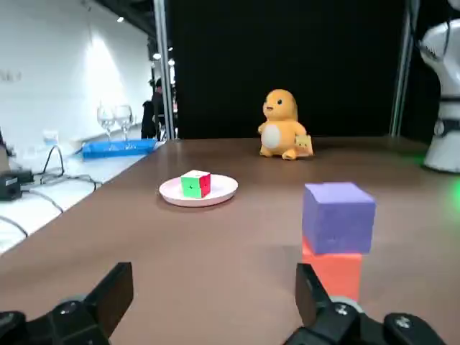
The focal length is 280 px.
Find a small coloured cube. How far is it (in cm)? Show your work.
Pixel: (195, 182)
Endpoints: (181, 184), (210, 184)
Apparent size = 210 − 181 = 29 px
True size ≈ 6.4 cm
Distance from the camera = focal length × true size ÷ apparent size = 280 × 6.4 ÷ 29 = 61.8 cm
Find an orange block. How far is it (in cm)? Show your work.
Pixel: (338, 271)
Endpoints: (302, 261), (359, 279)
Apparent size = √((359 − 302)² + (279 − 261)²) = 60 px
True size ≈ 6.3 cm
Distance from the camera = focal length × true size ÷ apparent size = 280 × 6.3 ÷ 60 = 29.4 cm
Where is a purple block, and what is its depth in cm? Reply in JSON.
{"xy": [339, 211], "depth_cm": 28.2}
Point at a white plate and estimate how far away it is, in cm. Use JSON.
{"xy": [224, 186], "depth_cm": 67.9}
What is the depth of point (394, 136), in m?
1.388
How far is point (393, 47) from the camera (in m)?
1.296
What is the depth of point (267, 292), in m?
0.337
